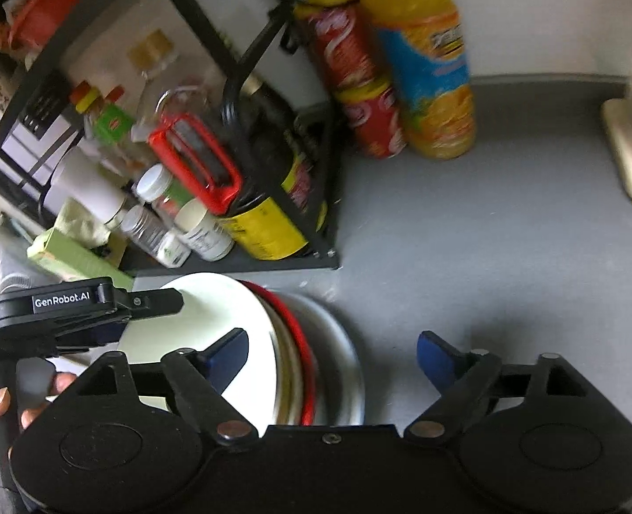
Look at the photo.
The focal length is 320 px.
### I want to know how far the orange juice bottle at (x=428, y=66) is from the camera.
about 23.7 centimeters

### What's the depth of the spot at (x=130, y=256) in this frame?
about 48.4 centimeters

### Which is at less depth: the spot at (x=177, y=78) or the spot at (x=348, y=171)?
the spot at (x=177, y=78)

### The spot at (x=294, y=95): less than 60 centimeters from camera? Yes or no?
yes

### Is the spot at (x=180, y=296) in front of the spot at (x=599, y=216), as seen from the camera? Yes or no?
yes

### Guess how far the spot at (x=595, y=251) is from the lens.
about 22.2 centimeters

